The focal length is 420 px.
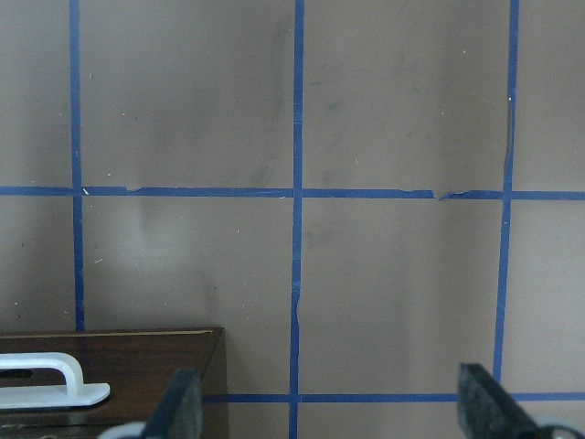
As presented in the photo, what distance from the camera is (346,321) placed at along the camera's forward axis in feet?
1.60

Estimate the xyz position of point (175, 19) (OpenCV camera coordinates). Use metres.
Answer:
(-0.127, -0.217, 0.457)

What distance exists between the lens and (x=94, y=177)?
0.47 m

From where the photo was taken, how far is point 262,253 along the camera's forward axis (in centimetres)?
48.0

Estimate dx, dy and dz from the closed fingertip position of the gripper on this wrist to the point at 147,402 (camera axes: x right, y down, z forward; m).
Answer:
(-0.131, 0.090, 0.184)

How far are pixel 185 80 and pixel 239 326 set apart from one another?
0.921 ft

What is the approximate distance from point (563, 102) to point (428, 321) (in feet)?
0.95

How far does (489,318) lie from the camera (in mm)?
493

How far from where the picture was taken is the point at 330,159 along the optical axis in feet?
1.55

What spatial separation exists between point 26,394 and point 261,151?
0.32 meters

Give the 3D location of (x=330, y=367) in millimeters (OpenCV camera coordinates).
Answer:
(43, 169, 493)

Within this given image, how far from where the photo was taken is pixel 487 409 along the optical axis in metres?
0.12

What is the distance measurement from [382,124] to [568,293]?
0.29m

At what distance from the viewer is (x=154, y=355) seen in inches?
16.59

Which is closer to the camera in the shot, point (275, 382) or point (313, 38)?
point (313, 38)

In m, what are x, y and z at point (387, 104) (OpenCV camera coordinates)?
(0.103, -0.129, 0.470)

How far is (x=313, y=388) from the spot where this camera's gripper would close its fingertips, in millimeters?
361

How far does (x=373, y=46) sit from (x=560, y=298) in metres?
0.36

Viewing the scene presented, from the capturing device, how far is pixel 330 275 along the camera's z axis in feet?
1.59

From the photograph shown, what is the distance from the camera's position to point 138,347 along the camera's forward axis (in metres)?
0.44

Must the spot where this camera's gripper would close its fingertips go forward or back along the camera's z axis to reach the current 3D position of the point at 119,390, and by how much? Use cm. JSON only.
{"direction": "forward", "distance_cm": 20.2}

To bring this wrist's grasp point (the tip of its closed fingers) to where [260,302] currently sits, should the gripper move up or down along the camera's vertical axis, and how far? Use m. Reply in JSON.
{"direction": "down", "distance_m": 0.035}

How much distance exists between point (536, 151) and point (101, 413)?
50.5cm
